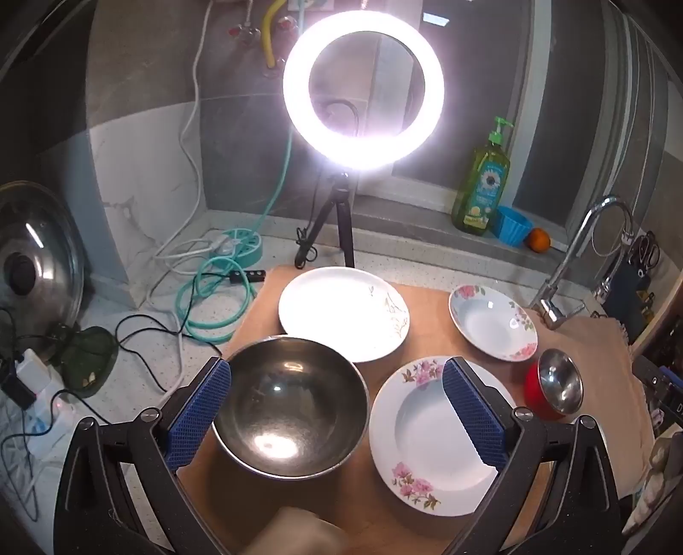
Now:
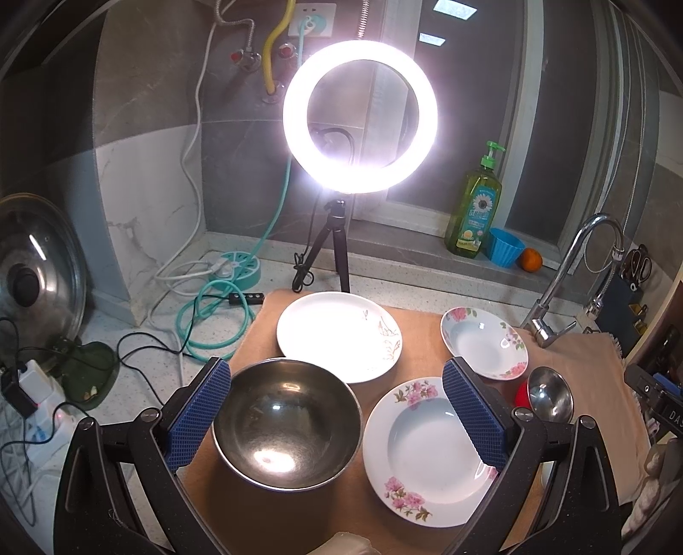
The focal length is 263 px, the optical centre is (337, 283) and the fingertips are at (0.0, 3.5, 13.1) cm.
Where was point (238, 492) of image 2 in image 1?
[239, 479]
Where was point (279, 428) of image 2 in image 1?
[281, 410]
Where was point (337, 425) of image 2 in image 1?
[343, 406]
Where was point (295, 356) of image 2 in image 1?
[298, 334]
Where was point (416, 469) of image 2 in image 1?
[425, 453]
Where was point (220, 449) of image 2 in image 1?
[220, 437]
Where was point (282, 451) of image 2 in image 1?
[285, 435]
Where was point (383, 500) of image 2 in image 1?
[390, 487]
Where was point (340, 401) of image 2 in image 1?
[346, 382]
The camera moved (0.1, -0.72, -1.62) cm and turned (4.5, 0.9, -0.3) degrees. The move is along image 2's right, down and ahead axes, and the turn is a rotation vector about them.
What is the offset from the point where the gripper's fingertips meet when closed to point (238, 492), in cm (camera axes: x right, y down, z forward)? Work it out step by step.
Match in image 1: (239, 479)
Lens distortion: too large to triangulate
Estimated depth ≈ 19.5 cm
Right of the camera ≈ -10.2 cm
Down from the camera ≈ 21.7 cm
From the fingertips = (right, down, depth) − fingertips = (-10.2, 21.7, 19.5) − (0.0, 3.5, 13.1) = (-10.2, 18.2, 6.4) cm
Between the fingers? no
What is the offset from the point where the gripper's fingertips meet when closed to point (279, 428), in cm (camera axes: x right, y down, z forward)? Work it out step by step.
Match in image 1: (281, 410)
Lens distortion: too large to triangulate
Estimated depth ≈ 23.7 cm
Right of the camera ≈ -5.9 cm
Down from the camera ≈ 14.9 cm
From the fingertips = (right, down, depth) − fingertips = (-5.9, 14.9, 23.7) − (0.0, 3.5, 13.1) = (-5.9, 11.4, 10.6) cm
Between the fingers? no
